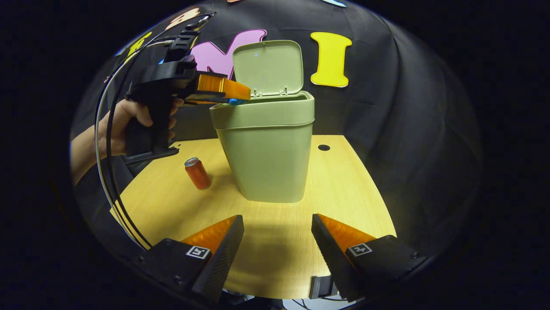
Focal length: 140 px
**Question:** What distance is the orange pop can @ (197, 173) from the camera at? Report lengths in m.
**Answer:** 0.397

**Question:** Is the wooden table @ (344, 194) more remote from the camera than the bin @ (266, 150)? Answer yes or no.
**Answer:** yes

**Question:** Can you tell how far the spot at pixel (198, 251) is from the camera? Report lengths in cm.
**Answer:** 6.0

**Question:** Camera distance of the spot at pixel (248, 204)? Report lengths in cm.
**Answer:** 37.6

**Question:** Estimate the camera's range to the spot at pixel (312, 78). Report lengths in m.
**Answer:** 0.455

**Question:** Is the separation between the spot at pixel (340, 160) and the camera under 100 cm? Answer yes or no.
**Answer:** yes

